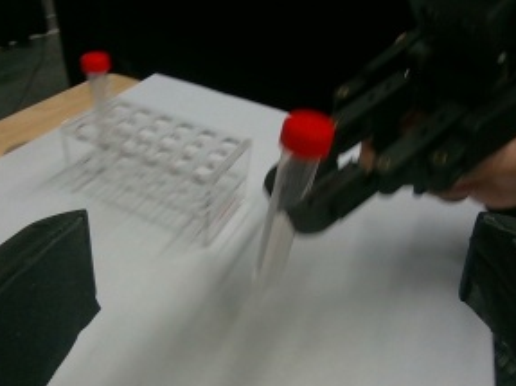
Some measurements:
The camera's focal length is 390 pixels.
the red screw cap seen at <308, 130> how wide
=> 2.1 cm
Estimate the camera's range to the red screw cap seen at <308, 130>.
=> 15.5 cm
